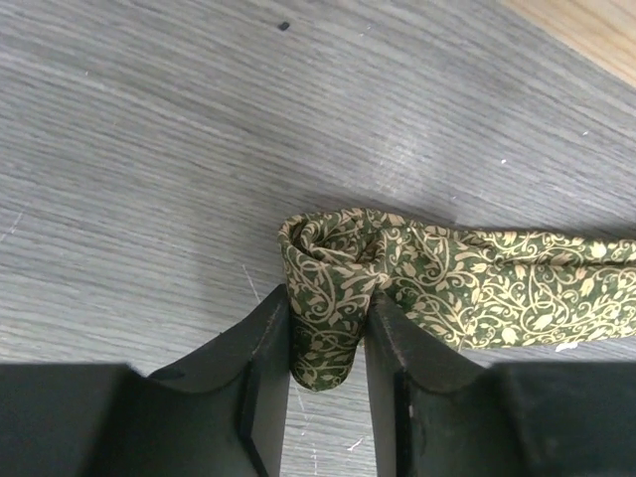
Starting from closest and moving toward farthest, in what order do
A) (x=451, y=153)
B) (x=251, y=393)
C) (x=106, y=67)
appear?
(x=251, y=393) → (x=106, y=67) → (x=451, y=153)

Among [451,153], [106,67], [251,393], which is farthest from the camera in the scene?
[451,153]

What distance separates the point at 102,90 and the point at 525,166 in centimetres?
13.7

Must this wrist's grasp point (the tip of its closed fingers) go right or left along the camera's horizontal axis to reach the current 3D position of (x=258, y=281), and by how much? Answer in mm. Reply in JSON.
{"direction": "left", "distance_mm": 24}

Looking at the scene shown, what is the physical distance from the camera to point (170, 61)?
121 mm

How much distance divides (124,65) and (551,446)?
129 millimetres

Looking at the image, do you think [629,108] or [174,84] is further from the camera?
[629,108]

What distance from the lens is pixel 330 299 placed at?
117 millimetres

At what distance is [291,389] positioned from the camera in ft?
0.561

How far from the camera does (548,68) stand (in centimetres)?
13.8

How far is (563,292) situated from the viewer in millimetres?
159

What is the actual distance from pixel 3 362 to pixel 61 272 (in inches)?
1.56

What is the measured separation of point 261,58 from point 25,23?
0.196 feet

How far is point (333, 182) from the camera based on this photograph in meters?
0.141

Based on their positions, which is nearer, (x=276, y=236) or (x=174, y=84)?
(x=174, y=84)

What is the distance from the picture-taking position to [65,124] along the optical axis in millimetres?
122

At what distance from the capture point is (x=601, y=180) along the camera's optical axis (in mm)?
158

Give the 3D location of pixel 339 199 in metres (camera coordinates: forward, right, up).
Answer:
(0.144, 0.007, 0.013)

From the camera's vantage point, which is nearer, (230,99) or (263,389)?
(263,389)

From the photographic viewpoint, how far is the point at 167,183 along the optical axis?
0.133 meters

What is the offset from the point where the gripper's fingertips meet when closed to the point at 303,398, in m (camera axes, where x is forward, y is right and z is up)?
(0.025, -0.009, -0.045)

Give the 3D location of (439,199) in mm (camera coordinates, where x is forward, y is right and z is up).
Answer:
(150, 43, 14)

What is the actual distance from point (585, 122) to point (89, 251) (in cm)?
17.3

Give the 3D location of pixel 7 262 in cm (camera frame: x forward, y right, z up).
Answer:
(13.4, -9.5, -0.7)

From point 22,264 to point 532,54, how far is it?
0.571 ft

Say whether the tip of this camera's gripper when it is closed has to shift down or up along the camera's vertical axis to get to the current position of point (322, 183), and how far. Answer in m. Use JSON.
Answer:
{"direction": "up", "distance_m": 0.038}

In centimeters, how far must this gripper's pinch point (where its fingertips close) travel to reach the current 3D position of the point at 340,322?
2.9
